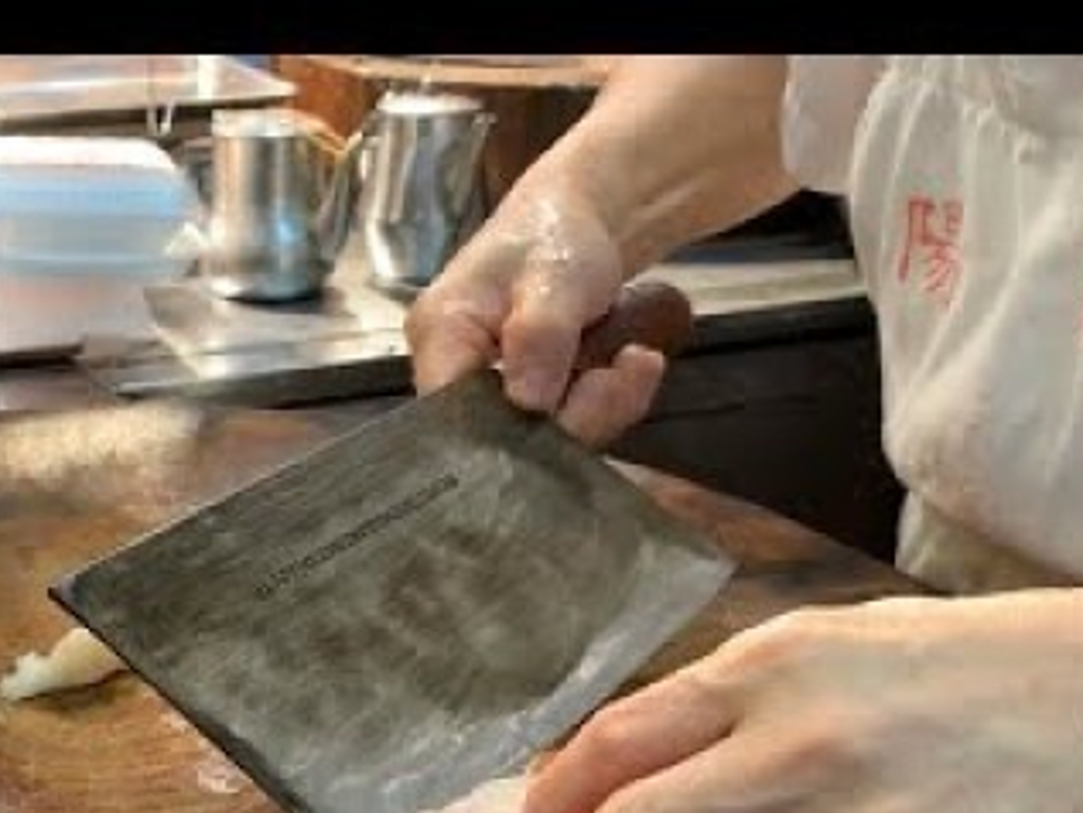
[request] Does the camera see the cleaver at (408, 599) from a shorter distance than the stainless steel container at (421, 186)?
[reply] yes
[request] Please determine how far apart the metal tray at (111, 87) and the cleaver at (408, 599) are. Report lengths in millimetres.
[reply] ~777 millimetres
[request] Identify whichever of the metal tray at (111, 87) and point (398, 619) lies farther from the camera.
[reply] the metal tray at (111, 87)
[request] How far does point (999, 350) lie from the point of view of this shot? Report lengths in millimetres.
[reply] ~1047 millimetres
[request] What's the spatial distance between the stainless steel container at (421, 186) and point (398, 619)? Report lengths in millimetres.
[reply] ~612 millimetres
